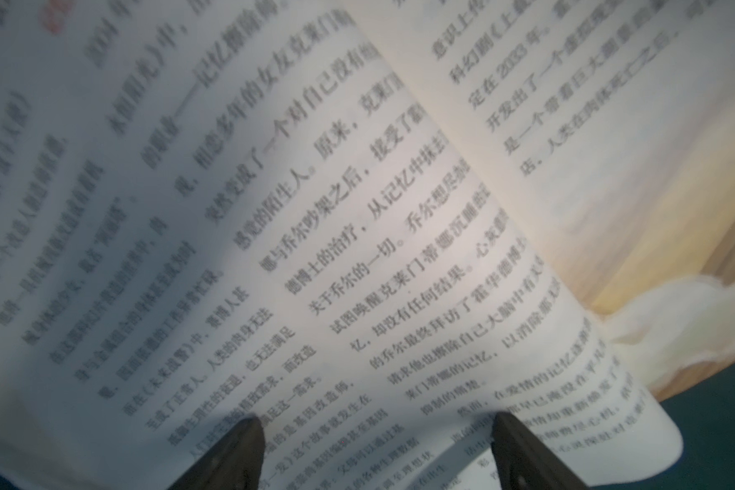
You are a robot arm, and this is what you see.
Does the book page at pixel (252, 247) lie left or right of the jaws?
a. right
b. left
b.
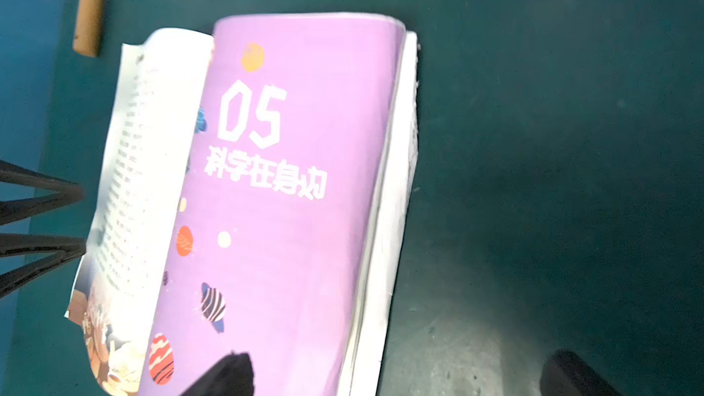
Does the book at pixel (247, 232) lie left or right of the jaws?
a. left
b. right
a.
